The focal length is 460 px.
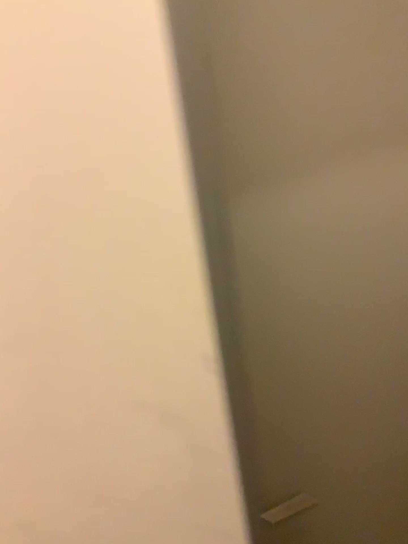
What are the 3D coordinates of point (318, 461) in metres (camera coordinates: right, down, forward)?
(0.23, 0.39, 0.92)

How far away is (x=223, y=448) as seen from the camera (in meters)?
0.59

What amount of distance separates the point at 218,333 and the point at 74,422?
0.31m

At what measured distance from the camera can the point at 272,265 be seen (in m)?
0.78

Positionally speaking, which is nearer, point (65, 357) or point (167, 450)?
point (65, 357)

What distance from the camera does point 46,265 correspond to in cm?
46

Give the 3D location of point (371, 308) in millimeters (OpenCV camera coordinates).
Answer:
(316, 79, 855)

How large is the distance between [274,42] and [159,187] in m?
0.33

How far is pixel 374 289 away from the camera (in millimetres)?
844

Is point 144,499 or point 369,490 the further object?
point 369,490

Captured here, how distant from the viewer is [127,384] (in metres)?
0.54

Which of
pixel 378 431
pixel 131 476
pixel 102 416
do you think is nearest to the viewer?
pixel 102 416

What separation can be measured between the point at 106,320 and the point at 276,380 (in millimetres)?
474

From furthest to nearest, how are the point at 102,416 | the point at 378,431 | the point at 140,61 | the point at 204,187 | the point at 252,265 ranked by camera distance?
the point at 378,431
the point at 252,265
the point at 204,187
the point at 102,416
the point at 140,61

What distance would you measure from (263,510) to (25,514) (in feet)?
1.68

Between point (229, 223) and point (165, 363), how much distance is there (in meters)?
0.31

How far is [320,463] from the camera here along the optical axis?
927 mm

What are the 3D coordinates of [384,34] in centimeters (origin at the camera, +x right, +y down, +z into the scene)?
(28, -35, 70)

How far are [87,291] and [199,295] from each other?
0.13 metres

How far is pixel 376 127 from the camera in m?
0.74

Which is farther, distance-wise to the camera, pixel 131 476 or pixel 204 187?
pixel 204 187

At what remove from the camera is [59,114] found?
42 centimetres

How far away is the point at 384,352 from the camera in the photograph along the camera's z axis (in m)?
0.89
